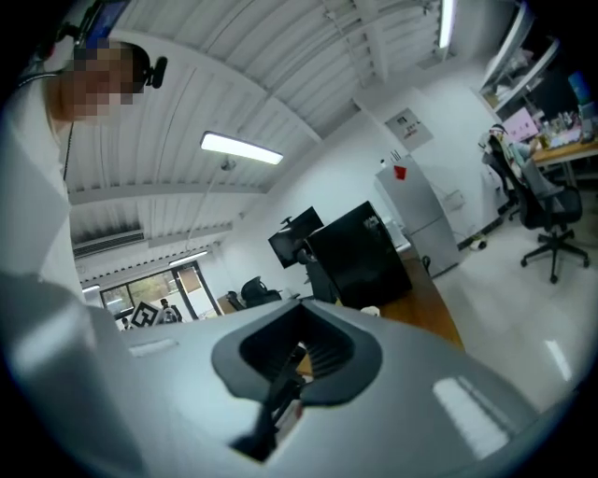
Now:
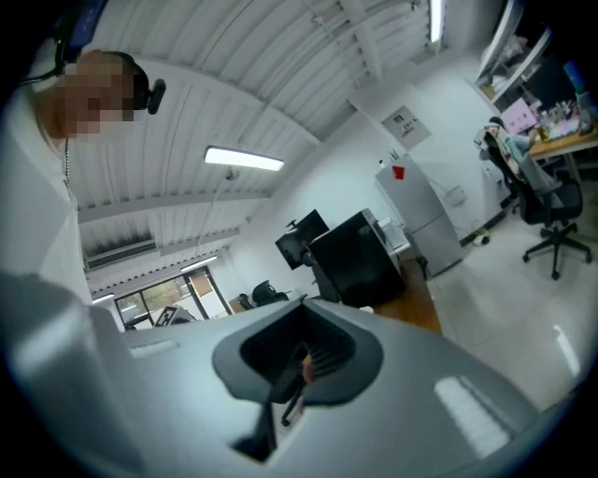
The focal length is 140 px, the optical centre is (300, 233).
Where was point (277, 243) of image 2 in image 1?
[269, 240]
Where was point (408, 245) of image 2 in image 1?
[409, 245]
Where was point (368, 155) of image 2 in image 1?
[369, 154]
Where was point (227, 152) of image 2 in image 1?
[225, 140]
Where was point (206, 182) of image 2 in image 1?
[200, 171]
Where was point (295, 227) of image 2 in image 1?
[290, 224]
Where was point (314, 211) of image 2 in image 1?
[311, 208]
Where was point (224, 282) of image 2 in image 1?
[213, 279]
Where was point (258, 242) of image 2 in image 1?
[250, 239]
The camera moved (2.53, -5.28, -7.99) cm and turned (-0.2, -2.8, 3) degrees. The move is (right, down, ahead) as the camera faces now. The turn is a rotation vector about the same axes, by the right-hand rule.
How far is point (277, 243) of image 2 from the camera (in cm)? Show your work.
Match in image 1: (269, 240)
Lens distortion: small
Corrected for the turn = (269, 240) rotated by (0.2, 2.8, -3) degrees = (276, 241)
Disparity in y = 241 - 243 = -2 px, too small to triangulate
Estimated depth ≈ 294.8 cm
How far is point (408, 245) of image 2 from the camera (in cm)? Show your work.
Match in image 1: (409, 245)
Lens distortion: too large to triangulate
Estimated depth ≈ 103.9 cm
